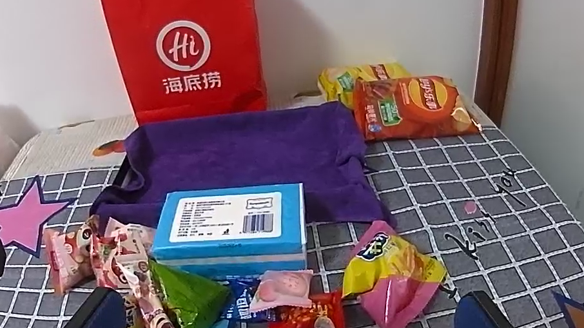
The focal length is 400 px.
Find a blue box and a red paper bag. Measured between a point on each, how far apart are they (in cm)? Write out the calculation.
Blue box: pixel (219, 233), depth: about 38.8 cm
Red paper bag: pixel (180, 24), depth: about 54.1 cm
Offset in the image plane: about 29.9 cm
Depth offset = 54.1 - 38.8 = 15.3 cm
Straight-line distance = sqrt(offset in the image plane^2 + depth offset^2) = sqrt(29.9^2 + 15.3^2) = 33.6 cm
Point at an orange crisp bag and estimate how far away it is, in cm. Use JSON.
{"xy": [395, 108], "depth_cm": 57.7}
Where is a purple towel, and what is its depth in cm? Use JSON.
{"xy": [312, 145], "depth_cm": 58.3}
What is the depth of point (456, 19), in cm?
70.2
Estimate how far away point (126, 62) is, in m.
0.573
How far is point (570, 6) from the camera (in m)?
0.482
